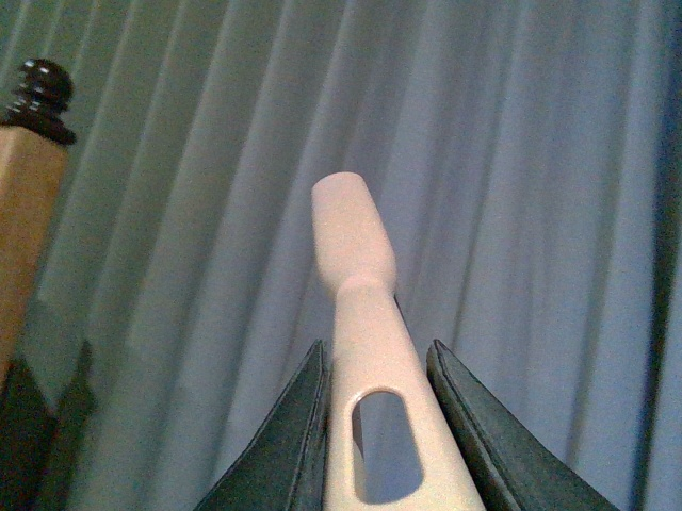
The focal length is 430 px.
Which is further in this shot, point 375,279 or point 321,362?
point 375,279

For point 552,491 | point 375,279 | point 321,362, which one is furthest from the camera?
point 375,279

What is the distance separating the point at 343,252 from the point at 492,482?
85mm

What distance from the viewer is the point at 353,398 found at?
0.271 ft

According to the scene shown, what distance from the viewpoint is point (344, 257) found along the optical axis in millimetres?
137

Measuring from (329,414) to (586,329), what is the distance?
0.642 metres

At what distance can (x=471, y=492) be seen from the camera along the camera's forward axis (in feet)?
0.218

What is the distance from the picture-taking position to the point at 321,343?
0.095 meters

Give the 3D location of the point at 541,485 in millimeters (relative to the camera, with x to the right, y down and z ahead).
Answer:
(29, 33, 61)

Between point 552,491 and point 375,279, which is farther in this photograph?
point 375,279

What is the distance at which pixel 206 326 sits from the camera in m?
0.752

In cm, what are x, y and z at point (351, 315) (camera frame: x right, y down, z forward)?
(0.3, 1.4, 10.8)

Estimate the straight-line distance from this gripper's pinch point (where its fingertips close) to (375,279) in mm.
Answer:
30

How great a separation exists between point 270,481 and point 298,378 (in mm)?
23

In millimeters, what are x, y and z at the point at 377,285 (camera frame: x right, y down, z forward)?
(11, 7, 122)

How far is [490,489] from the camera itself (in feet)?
0.217

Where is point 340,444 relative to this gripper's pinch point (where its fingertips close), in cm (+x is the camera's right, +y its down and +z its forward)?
(-0.8, 1.1, -2.5)

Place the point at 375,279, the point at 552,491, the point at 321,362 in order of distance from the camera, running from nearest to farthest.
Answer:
the point at 552,491 < the point at 321,362 < the point at 375,279

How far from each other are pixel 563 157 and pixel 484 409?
27.57 inches

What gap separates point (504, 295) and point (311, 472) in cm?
63.2

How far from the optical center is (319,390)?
0.259 feet

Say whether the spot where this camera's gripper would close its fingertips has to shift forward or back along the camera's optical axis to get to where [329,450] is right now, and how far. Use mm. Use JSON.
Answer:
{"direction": "back", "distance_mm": 25}

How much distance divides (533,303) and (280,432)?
0.644 m

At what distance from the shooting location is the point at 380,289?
12.1cm

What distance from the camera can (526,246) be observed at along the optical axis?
65.5 centimetres
